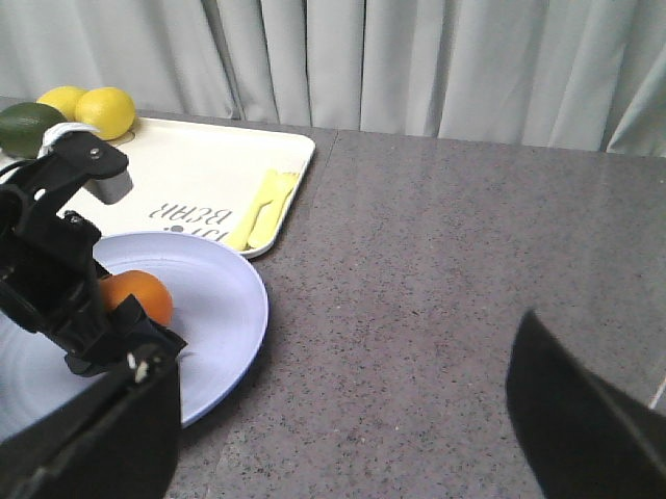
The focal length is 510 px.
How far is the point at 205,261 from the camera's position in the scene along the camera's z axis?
471 mm

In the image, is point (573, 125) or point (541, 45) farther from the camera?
point (573, 125)

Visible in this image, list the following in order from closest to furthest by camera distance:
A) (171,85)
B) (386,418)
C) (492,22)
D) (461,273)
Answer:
1. (386,418)
2. (461,273)
3. (492,22)
4. (171,85)

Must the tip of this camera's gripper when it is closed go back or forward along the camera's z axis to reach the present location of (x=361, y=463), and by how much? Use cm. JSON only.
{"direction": "forward", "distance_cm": 22.1}

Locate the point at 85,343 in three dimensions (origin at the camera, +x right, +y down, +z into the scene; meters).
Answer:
(-0.153, 0.067, 0.324)

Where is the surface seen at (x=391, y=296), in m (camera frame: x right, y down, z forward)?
(0.056, 0.054, 0.464)

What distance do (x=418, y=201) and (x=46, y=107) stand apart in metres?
0.460

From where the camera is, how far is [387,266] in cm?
49.7

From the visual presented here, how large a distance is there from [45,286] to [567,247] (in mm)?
468

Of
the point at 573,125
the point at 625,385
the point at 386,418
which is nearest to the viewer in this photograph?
the point at 386,418

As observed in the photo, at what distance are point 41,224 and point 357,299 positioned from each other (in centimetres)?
25.8

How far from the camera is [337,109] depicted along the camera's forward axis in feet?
2.395

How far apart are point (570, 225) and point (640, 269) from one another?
0.083 m

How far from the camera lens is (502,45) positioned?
0.643m

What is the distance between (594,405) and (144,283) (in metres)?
0.340

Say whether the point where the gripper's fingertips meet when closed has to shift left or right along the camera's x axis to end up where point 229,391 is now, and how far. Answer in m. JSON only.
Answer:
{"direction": "left", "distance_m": 0.070}

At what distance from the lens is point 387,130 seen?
737 mm

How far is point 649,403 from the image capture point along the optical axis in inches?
14.93

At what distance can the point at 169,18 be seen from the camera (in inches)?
27.46

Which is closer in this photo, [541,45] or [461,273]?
[461,273]

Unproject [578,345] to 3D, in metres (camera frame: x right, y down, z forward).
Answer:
(0.203, 0.088, 0.422)

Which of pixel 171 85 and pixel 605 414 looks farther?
pixel 171 85

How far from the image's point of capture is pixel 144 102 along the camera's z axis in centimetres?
77.8

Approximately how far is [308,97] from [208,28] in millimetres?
158

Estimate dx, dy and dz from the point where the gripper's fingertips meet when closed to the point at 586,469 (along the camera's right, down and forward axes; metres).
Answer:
(0.039, 0.006, -0.032)

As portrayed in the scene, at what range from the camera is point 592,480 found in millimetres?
82

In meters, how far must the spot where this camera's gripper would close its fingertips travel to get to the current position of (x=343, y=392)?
0.277
